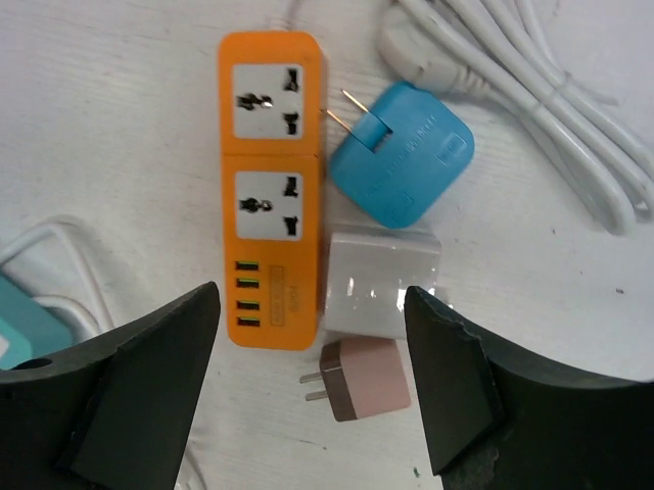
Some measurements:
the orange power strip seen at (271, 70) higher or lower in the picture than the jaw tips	higher
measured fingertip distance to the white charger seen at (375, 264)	6.4 cm
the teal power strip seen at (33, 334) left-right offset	15.8 cm left
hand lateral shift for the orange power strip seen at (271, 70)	2.0 cm left
